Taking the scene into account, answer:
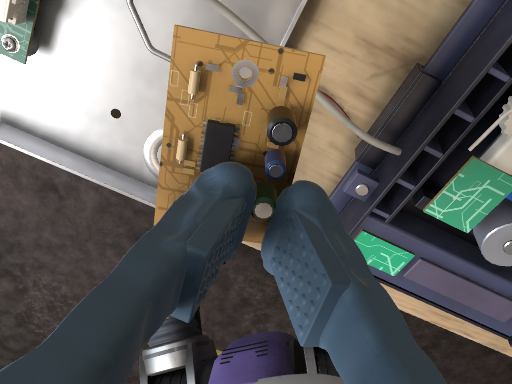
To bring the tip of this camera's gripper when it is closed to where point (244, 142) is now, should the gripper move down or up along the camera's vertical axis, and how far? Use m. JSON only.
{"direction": "up", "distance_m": 0.020}

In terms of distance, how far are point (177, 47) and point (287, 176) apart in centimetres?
4.8

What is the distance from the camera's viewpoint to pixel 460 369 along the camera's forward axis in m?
1.572

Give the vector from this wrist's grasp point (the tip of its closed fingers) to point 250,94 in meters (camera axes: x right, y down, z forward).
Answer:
(-0.002, -0.033, -0.014)

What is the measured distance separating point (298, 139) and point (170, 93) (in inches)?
1.50

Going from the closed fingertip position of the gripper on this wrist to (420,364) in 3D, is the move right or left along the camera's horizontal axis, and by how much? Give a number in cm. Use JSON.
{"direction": "right", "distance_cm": 3.1}

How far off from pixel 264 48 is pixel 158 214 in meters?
0.061

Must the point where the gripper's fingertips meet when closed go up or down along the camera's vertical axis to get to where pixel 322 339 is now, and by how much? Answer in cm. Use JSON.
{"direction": "down", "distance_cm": 2.9}

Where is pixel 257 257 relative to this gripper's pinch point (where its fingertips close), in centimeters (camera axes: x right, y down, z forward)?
(0.4, 19.6, 123.8)

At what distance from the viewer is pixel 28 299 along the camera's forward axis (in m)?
1.504

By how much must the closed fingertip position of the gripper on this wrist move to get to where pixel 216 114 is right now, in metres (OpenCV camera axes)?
(-0.012, -0.028, -0.011)

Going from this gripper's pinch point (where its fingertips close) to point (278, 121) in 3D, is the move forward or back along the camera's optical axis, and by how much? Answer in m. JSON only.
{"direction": "back", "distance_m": 0.022}

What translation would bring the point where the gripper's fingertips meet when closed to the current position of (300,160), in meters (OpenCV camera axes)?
(0.021, -0.021, 0.084)

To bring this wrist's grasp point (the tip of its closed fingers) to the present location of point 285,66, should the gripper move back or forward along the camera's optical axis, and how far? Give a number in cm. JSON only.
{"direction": "back", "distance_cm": 1.8}

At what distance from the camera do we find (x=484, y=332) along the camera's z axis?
27.0 centimetres

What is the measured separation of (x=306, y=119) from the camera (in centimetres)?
12.5

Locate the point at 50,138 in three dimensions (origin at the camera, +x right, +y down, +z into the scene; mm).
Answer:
(-100, -26, 216)

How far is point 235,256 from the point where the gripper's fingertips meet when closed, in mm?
1256

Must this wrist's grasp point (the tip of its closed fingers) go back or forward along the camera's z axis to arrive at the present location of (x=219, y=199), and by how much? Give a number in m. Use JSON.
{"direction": "back", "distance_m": 0.022}

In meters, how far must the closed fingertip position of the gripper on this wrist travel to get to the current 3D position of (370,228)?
0.084
